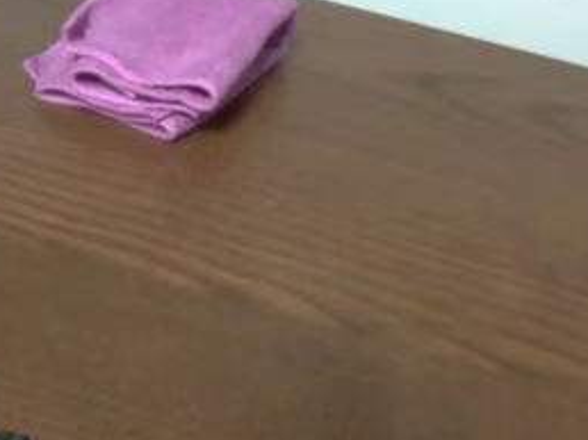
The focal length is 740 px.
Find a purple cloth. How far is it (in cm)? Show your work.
Location: (174, 37)
Edge pixels: (63, 30), (261, 76)
Size in the image = √((261 − 63)² + (76 − 30)²) = 203 px
Real size ≈ 11.7 cm
Depth = focal length × real size / size in the image = 740 × 11.7 / 203 = 42.7 cm
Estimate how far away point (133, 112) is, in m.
0.417
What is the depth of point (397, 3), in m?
0.641
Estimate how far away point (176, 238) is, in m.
0.361
